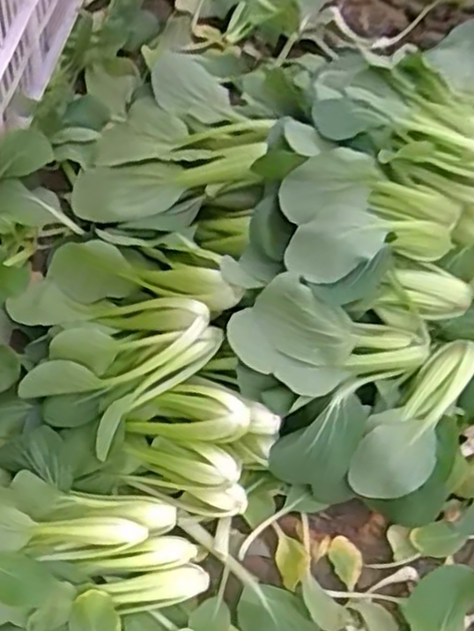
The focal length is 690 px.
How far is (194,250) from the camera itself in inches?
23.79

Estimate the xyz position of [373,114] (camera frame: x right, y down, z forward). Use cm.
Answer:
(9.9, -14.6, 60.5)

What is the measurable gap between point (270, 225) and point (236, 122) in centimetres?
15.8

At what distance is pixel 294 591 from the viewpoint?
539 mm

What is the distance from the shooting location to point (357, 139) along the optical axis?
604 millimetres

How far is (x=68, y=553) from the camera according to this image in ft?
1.68

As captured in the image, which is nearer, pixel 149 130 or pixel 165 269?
pixel 165 269

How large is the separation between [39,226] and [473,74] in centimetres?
42.7

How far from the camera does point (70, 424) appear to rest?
0.56 meters

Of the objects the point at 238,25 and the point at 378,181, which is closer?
the point at 378,181

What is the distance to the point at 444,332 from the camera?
2.077ft

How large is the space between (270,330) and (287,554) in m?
0.19

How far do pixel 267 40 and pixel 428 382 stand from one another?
1.331 feet

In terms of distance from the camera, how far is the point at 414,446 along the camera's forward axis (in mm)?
561

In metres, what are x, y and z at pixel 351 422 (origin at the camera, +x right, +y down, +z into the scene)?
(0.090, 0.087, 0.568)

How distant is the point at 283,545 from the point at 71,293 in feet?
0.95

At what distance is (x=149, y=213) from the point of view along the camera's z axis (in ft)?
2.12

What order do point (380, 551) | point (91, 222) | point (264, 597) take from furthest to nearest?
point (91, 222) > point (380, 551) > point (264, 597)

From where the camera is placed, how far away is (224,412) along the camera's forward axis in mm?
523

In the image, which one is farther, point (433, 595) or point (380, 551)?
point (380, 551)

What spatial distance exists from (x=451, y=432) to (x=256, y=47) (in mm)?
462

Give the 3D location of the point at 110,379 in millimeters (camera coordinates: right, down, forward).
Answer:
(-102, 52, 558)

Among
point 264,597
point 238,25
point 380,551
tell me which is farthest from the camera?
point 238,25
